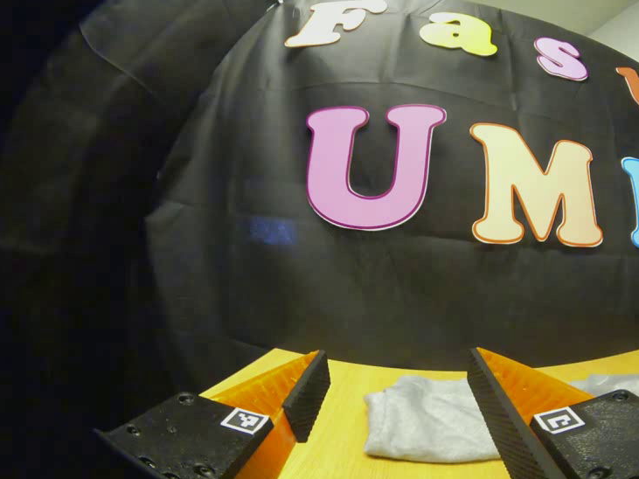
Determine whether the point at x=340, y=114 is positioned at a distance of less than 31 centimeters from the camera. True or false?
False
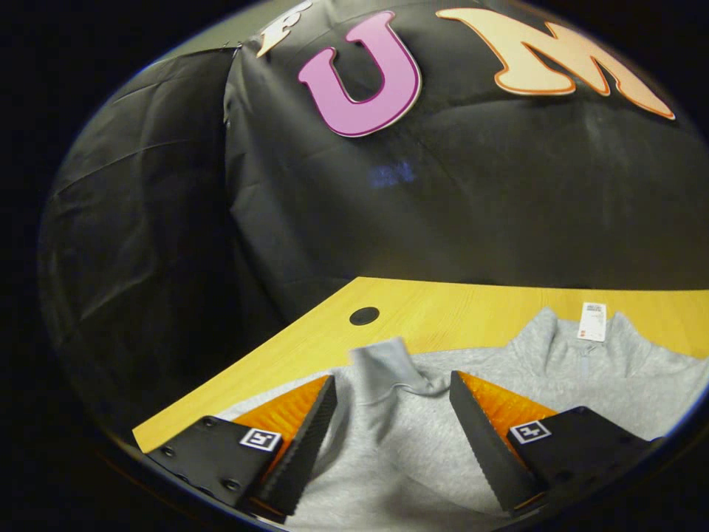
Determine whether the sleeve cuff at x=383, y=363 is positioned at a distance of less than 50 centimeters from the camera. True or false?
True
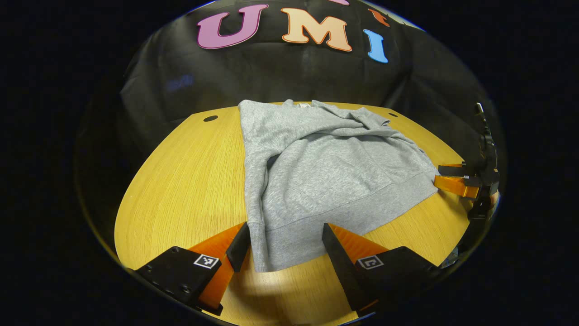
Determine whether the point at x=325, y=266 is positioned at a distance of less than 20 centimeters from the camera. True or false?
True
